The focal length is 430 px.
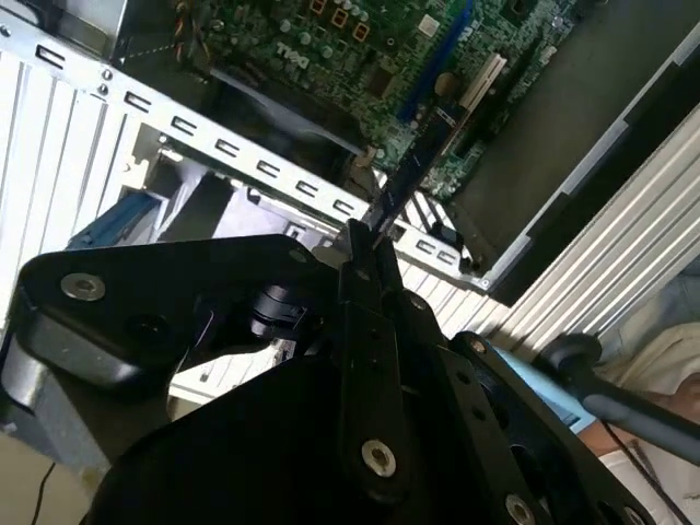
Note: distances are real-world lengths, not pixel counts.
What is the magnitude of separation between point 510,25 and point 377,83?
0.363ft

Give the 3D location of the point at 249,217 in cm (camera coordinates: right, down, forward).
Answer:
(-9.3, -4.2, 40.5)

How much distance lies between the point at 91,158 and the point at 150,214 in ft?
0.257

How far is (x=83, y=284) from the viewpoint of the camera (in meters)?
0.072

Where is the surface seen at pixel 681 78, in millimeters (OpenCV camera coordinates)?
(165, -91, 212)

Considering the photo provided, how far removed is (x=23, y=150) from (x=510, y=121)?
42.1 cm

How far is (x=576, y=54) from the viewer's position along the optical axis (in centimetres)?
32.1

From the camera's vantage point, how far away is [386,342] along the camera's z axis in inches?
3.50

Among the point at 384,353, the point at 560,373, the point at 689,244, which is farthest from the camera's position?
the point at 560,373

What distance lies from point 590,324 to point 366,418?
0.524 metres

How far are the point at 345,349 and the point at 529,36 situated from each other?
0.354 meters

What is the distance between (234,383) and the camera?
1.717 feet

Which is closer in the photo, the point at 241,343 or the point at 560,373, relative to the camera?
the point at 241,343

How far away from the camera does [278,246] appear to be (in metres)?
0.113

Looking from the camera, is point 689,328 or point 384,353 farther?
point 689,328

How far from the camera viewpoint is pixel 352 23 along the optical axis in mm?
327

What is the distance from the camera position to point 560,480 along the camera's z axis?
0.084 meters

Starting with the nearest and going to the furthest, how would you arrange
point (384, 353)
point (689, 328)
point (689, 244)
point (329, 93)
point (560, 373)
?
point (384, 353) → point (329, 93) → point (689, 244) → point (560, 373) → point (689, 328)

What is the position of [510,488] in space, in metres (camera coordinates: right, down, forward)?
(0.025, 0.035, 0.066)

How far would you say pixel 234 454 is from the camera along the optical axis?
0.061 metres

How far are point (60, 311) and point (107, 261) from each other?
1.6 cm

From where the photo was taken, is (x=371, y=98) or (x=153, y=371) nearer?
(x=153, y=371)

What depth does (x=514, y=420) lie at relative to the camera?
0.320ft
